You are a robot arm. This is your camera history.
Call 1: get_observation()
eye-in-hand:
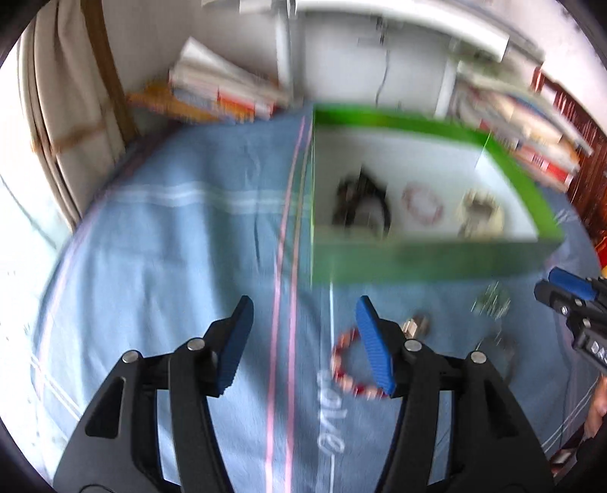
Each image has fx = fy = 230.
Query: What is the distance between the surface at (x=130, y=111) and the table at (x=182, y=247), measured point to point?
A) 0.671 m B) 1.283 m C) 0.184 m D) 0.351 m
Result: D
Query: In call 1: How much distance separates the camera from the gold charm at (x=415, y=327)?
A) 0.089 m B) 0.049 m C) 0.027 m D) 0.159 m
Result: D
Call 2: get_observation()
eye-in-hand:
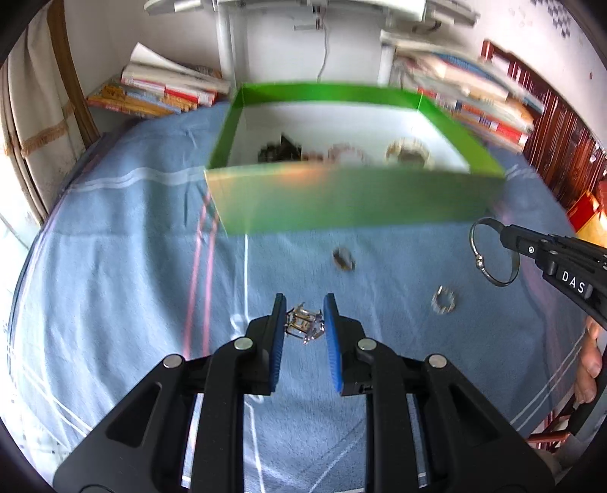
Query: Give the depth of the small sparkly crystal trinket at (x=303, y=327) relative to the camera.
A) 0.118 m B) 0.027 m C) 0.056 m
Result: A
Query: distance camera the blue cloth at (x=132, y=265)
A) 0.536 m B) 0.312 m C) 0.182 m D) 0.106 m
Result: C
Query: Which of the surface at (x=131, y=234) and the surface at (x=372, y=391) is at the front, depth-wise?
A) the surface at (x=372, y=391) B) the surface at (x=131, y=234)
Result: A
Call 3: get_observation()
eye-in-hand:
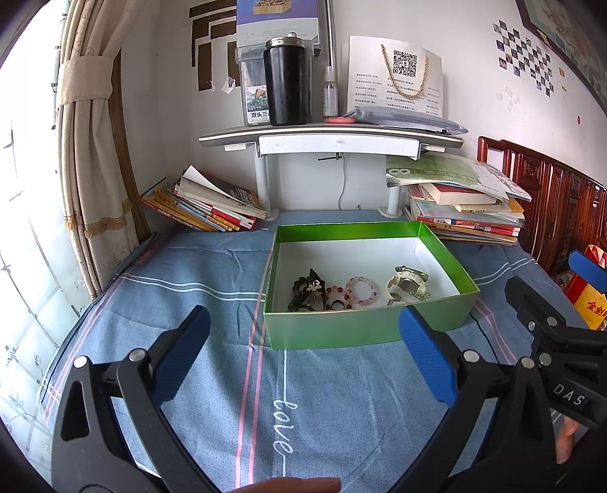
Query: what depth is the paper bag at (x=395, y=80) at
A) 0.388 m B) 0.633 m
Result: A
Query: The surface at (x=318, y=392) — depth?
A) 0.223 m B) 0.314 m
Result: A
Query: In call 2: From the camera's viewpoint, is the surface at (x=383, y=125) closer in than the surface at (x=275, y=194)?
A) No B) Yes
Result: A
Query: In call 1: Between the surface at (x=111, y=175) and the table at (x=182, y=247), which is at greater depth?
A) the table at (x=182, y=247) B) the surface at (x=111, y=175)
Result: B
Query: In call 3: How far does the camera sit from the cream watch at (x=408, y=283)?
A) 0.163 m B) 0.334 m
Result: B
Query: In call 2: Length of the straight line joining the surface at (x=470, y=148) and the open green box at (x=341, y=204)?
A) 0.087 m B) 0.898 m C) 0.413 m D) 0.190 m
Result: D
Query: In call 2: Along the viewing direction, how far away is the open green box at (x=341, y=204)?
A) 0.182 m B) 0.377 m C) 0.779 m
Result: A
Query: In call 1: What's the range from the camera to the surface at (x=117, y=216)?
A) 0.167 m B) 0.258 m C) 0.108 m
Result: B
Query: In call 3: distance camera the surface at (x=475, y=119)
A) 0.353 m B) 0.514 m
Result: B
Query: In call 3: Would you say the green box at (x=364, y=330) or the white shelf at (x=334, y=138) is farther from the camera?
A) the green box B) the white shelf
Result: B
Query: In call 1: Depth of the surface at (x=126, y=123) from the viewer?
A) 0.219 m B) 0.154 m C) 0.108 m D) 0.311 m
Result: D
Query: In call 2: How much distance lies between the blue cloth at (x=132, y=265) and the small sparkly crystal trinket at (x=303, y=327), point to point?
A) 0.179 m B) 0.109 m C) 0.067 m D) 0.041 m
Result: A
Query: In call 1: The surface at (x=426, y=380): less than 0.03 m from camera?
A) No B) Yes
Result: A
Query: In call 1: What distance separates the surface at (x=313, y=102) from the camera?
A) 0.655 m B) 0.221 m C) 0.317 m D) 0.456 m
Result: D
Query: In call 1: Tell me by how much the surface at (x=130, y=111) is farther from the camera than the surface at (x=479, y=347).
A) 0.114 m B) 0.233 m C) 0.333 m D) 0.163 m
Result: D
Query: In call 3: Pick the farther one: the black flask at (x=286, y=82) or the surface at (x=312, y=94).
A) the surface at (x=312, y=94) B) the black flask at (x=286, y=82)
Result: A
